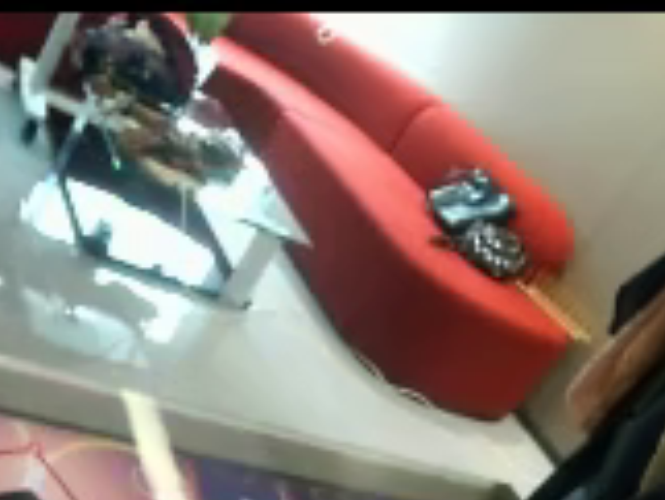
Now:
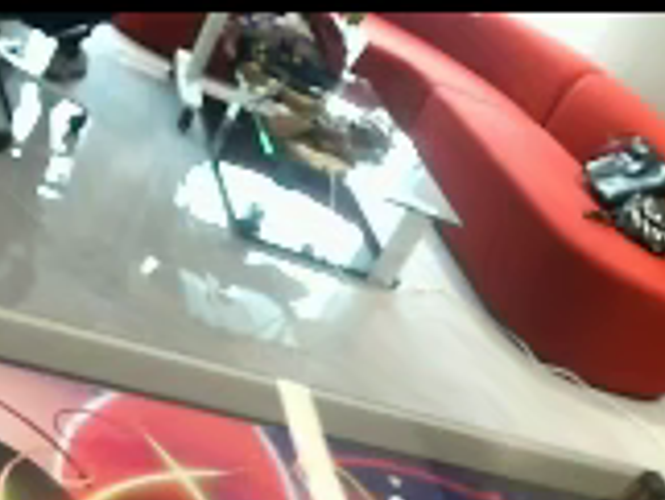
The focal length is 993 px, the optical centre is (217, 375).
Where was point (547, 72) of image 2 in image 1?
[392, 102]
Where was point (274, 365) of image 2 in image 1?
[122, 384]
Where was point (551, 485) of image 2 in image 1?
[404, 497]
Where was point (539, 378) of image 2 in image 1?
[387, 398]
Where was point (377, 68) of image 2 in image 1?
[228, 89]
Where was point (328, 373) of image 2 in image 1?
[179, 393]
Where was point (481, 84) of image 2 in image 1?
[329, 112]
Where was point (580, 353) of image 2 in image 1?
[426, 374]
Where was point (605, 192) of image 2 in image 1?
[448, 218]
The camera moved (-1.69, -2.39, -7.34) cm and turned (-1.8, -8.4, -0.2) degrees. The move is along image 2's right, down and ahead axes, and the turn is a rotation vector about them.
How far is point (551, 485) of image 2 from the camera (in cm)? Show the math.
In image 1: (404, 497)
Lens distortion: small
Without the rotation = (404, 497) rotated by (1.8, 8.4, 0.2) degrees = (559, 471)
Shift in y = 471 - 485 = -14 px
Pixels from centre = 471 - 375 = 96 px
Depth = (focal length * move down - pixels from centre * move ahead) / shift = (993 * (-2.39) - 96 * (-7.34)) / (-14) = (-2373.27 - (-704.64)) / (-14) = -1668.63 / (-14) = 119.2 cm
